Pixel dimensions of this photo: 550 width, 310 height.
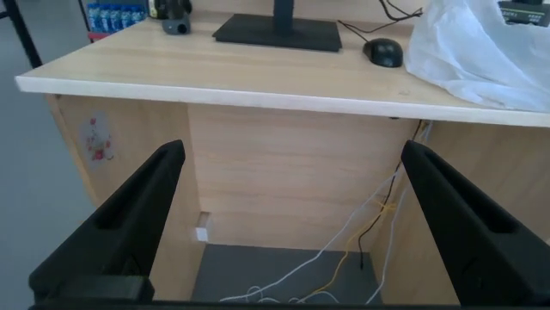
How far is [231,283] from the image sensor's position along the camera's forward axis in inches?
43.31

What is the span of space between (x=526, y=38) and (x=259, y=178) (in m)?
0.804

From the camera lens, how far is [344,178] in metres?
0.982

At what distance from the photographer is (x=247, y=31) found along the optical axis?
508 millimetres

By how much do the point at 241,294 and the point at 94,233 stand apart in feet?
3.669

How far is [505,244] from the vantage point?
0.075m

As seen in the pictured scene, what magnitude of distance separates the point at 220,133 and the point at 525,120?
28.97 inches

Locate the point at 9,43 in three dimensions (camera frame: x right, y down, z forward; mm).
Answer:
(-2514, -1125, 2630)

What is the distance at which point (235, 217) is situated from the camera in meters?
1.131

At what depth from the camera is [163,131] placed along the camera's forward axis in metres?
0.690

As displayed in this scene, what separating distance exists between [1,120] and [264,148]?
6.708 ft

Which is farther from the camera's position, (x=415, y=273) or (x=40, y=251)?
(x=40, y=251)

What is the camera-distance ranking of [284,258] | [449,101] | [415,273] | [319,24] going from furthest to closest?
[284,258]
[415,273]
[319,24]
[449,101]

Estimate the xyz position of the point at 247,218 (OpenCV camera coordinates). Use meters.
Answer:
(-0.106, 0.233, 1.131)

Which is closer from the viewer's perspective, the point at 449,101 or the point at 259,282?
the point at 449,101

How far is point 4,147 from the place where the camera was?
66.05 inches

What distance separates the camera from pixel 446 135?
740mm

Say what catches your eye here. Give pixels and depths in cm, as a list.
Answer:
- counter (257,82): 35.1 cm
